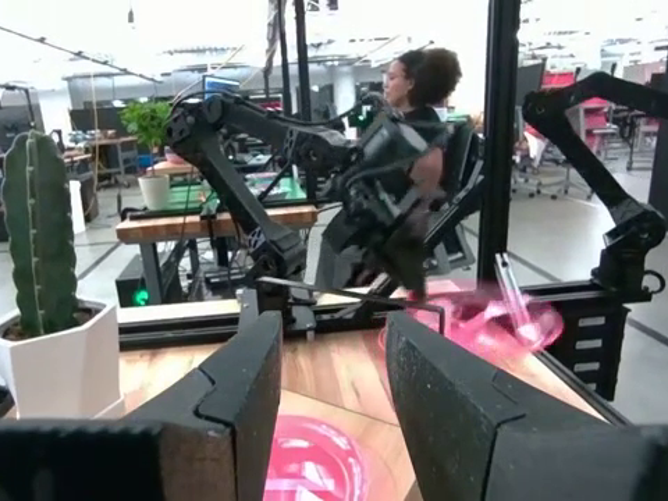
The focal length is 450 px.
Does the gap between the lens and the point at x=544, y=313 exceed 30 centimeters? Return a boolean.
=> True
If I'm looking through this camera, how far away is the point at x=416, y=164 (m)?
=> 0.581 meters
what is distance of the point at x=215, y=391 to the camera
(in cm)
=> 6.4 centimeters
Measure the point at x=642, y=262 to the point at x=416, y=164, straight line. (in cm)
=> 48.9 centimeters
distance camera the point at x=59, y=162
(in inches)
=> 18.7 inches
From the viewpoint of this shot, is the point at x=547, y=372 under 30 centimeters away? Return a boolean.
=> False
